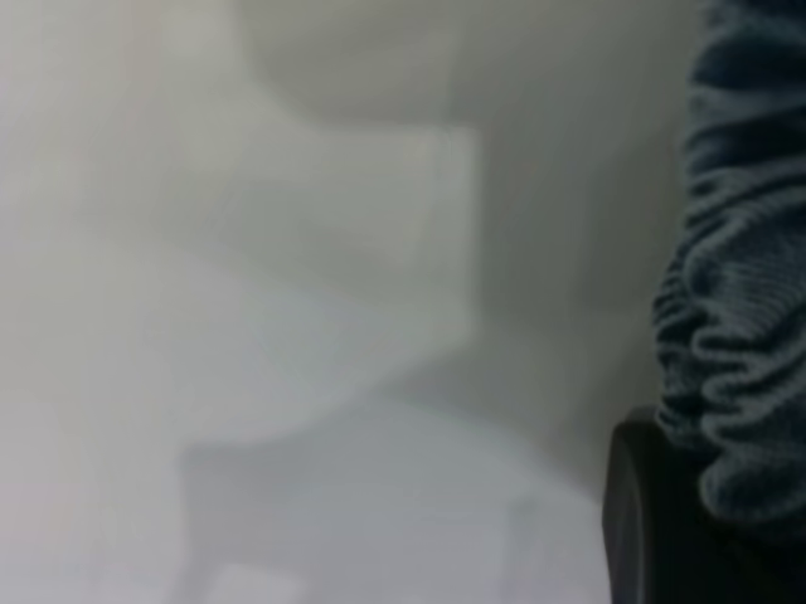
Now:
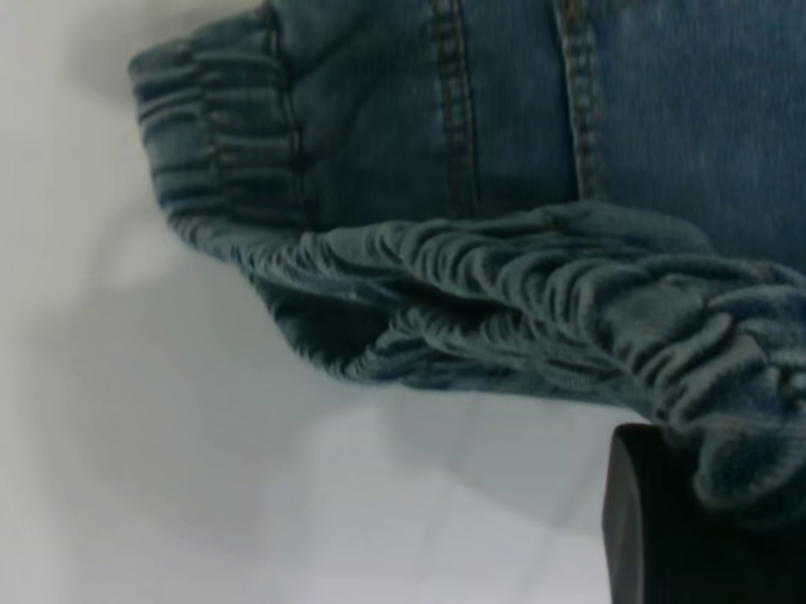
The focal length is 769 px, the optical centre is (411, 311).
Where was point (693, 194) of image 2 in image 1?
out of view
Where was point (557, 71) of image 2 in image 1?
out of view
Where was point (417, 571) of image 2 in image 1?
out of view
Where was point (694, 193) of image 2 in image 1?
out of view
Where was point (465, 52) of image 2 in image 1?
out of view
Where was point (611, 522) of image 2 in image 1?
on the gripper
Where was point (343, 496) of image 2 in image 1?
out of view
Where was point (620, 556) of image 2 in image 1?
on the gripper
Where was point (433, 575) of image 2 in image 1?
out of view
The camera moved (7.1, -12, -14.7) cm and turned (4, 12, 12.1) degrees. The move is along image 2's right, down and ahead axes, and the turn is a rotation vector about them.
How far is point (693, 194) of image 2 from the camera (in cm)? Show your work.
Same point in image 1: out of view, so can't triangulate
Estimated depth ≈ 22.7 cm
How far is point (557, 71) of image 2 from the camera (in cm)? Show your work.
Same point in image 1: out of view, so can't triangulate
Estimated depth ≈ 22.3 cm
